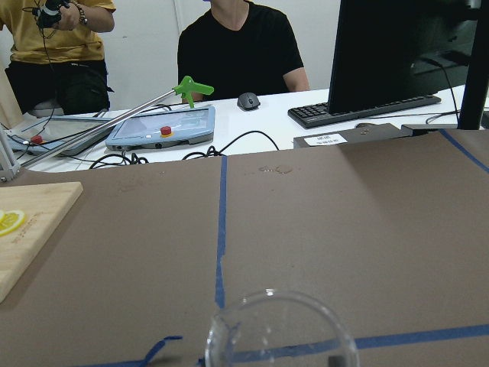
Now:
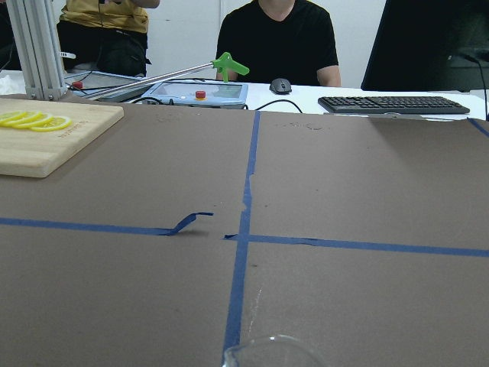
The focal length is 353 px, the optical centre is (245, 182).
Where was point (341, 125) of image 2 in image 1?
[312, 162]
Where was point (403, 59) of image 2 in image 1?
[364, 77]
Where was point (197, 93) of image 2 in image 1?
[162, 130]
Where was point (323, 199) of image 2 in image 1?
[300, 279]
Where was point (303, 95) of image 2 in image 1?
[273, 108]
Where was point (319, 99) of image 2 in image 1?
[289, 111]
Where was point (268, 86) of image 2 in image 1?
[236, 101]
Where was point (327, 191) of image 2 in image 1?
[303, 266]
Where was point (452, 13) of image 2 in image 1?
[408, 23]
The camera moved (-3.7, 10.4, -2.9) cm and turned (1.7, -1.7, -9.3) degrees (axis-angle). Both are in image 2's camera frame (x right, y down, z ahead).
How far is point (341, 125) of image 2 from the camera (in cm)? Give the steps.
Match in image 1: (312, 162)
Lens distortion: small
Corrected for the turn = (312, 162) rotated by (-1.7, 1.7, 9.3) degrees = (324, 184)
Disparity in y = 184 - 125 = 59 px
Pixels from centre = 184 - 182 = 2 px
Depth = (focal length * move down - pixels from centre * move ahead) / disparity = (353 * 10.4 - 2 * (-2.9)) / 59 = (3671.2 - (-5.8)) / 59 = 3677 / 59 = 62.3 cm
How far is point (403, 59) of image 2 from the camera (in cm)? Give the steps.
Match in image 1: (364, 77)
Lens distortion: small
Corrected for the turn = (364, 77) rotated by (-1.7, 1.7, 9.3) degrees = (389, 109)
Disparity in y = 109 - 59 = 50 px
Pixels from centre = 109 - 182 = -73 px
Depth = (focal length * move down - pixels from centre * move ahead) / disparity = (353 * 10.4 - (-73) * (-2.9)) / 50 = (3671.2 - 211.7) / 50 = 3459.5 / 50 = 69.2 cm
